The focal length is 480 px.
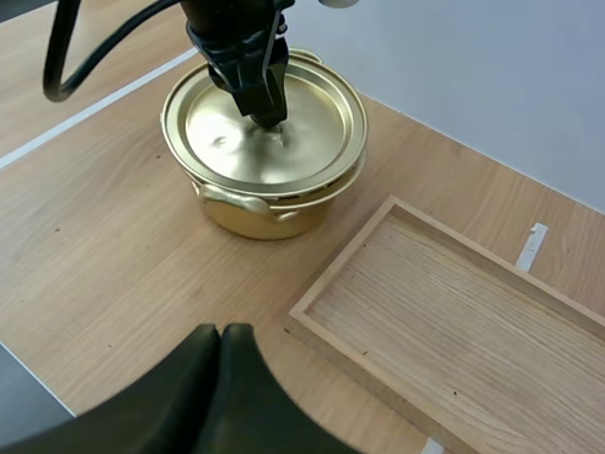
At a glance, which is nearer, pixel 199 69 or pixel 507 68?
pixel 199 69

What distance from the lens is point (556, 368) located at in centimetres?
37.0

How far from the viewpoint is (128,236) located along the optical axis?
1.331 feet

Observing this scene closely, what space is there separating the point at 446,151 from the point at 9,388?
102.2cm

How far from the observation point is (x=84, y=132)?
1.572 ft

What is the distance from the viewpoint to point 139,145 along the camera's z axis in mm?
476

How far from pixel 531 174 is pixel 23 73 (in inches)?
22.74

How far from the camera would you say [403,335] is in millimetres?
371

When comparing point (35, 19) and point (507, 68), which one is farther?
point (35, 19)

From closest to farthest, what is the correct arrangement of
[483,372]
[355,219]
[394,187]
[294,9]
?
[483,372]
[355,219]
[394,187]
[294,9]

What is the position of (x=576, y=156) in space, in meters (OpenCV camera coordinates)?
(0.268, -0.069, 0.476)

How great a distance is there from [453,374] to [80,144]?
15.78 inches

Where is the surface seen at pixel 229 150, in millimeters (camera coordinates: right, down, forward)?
(-59, -62, 381)

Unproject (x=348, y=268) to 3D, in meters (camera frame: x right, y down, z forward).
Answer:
(0.038, 0.035, 0.403)

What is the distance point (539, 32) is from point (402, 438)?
35.9cm

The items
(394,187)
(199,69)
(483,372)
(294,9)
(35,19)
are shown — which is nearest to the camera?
(483,372)

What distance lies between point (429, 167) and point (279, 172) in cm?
20.4

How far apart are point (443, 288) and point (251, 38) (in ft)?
0.818

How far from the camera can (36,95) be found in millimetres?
506

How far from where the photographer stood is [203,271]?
394 mm

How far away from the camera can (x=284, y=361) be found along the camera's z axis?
355 millimetres

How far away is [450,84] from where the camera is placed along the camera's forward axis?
1.651 ft
